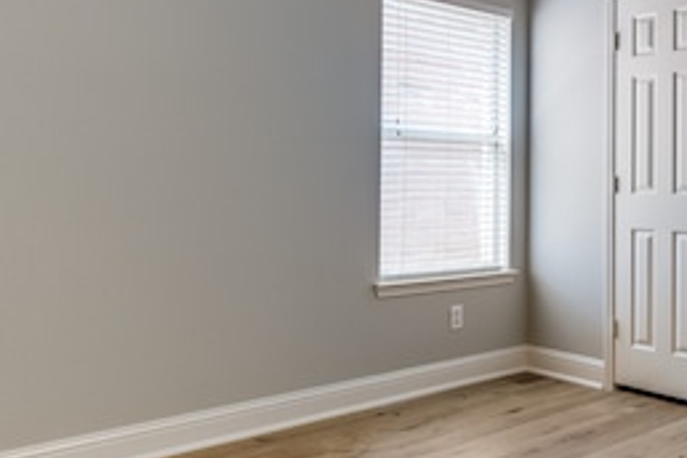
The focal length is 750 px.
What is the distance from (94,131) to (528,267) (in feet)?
8.30

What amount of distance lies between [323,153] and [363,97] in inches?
14.4

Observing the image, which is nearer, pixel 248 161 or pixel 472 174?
pixel 248 161

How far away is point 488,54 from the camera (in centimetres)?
432

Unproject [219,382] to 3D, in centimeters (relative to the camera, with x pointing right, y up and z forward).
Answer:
(-50, -66, 355)

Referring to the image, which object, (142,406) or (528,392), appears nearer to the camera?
(142,406)

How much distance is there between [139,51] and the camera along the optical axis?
330 centimetres

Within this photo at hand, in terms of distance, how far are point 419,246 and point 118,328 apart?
1.55m

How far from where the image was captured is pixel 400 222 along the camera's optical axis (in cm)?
405

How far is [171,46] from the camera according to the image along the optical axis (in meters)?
3.36

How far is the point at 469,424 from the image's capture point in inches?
140

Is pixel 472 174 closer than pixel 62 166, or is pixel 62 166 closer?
pixel 62 166

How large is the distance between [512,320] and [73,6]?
281 cm

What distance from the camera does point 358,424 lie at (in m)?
3.67

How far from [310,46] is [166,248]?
1145 mm

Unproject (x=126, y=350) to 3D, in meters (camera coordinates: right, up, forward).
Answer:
(-0.83, -0.48, 3.35)

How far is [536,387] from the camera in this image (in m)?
4.15

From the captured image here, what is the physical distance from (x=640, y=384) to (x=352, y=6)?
249 centimetres

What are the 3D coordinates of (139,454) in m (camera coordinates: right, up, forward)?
(-0.78, -0.90, 3.37)

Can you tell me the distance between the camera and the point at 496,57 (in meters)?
4.36

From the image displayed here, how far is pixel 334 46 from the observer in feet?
12.3
